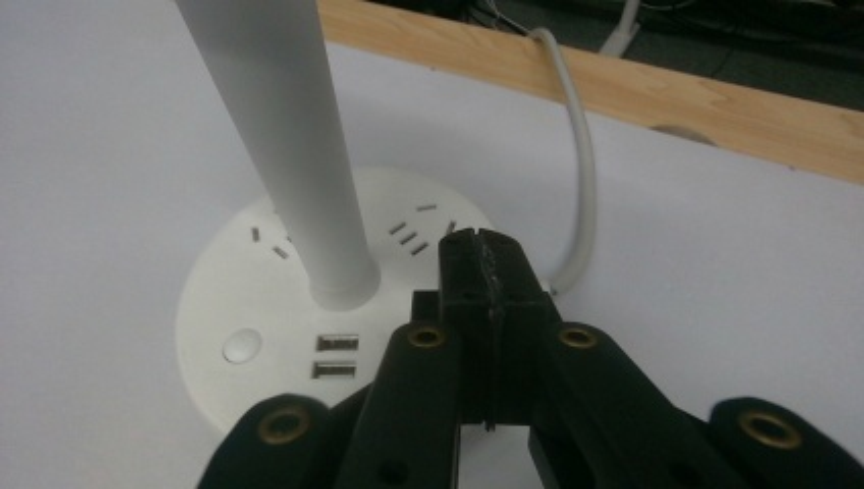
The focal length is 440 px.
Given the round button and the slim stem, return the one closer to the camera. the slim stem
Any idea how wide the round button is, in mm? 11 millimetres
how far is it the slim stem @ (296, 153) to the round button @ (243, 345)
Measure in mm. 74 millimetres
